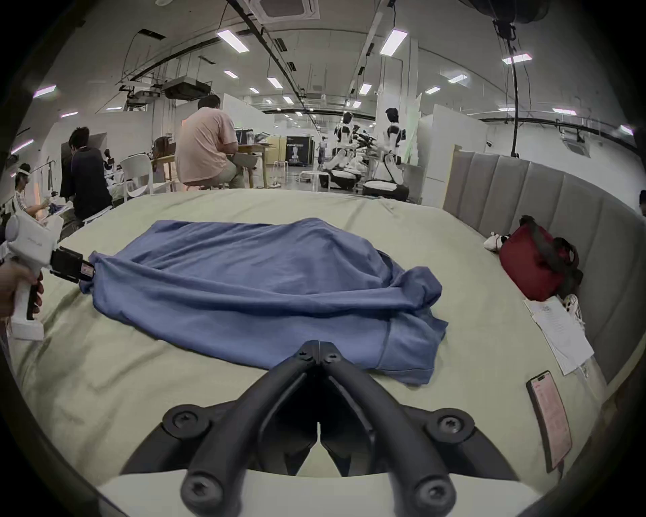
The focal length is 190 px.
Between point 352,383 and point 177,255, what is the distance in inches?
14.68

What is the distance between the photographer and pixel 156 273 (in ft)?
0.78

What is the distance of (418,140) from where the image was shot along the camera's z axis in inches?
107.93

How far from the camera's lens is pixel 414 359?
16.0 cm

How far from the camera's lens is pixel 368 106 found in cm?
560.2

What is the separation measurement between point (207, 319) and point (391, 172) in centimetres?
302.0

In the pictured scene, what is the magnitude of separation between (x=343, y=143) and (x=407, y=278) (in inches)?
140.10

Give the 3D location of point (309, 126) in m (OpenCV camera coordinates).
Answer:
(-0.530, -5.197, 6.389)

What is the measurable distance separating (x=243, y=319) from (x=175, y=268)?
0.18 m

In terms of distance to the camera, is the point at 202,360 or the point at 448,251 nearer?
the point at 202,360

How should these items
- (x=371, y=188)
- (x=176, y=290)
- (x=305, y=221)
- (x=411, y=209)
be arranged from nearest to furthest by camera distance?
(x=176, y=290), (x=305, y=221), (x=411, y=209), (x=371, y=188)

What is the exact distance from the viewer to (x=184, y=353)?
0.15 meters

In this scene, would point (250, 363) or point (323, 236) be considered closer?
point (250, 363)

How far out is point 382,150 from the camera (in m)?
2.42

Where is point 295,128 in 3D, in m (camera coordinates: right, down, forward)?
(-1.085, -5.197, 6.440)

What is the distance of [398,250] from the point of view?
41.1 cm

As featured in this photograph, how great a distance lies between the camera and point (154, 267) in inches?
9.97

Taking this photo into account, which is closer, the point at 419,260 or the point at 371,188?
the point at 419,260

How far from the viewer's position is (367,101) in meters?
5.49

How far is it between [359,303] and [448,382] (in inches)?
5.62

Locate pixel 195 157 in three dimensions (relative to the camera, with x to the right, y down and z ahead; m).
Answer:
(-0.917, -0.729, 1.058)

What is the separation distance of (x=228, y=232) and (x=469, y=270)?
56.4 cm

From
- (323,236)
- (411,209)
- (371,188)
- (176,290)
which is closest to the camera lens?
(176,290)
